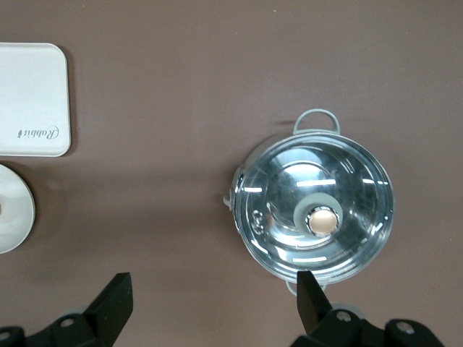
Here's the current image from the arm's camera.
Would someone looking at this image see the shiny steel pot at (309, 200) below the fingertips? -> No.
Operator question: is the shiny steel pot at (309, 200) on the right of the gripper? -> Yes.
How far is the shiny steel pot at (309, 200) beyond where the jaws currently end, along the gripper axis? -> Approx. 23.7 centimeters.
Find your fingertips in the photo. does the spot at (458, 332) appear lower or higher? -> Lower.
